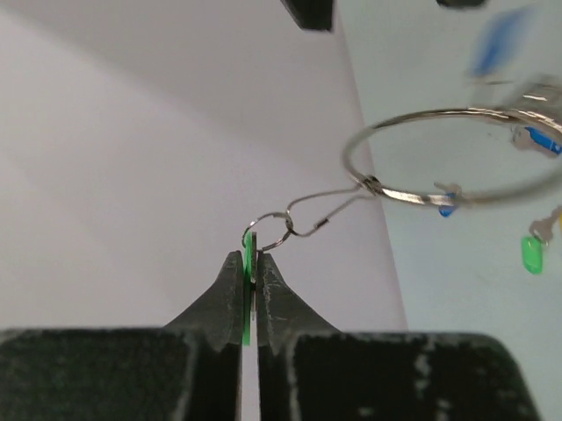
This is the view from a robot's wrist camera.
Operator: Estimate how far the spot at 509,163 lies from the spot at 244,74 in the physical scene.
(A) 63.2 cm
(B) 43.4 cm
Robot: (B)
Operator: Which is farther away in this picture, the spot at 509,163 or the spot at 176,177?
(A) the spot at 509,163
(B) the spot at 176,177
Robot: (B)
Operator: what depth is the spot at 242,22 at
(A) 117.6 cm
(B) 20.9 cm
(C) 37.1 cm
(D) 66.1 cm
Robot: (D)
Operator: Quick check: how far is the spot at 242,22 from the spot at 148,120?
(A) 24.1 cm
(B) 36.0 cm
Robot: (A)
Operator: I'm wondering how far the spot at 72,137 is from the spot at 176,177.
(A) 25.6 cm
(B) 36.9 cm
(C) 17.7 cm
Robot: (C)
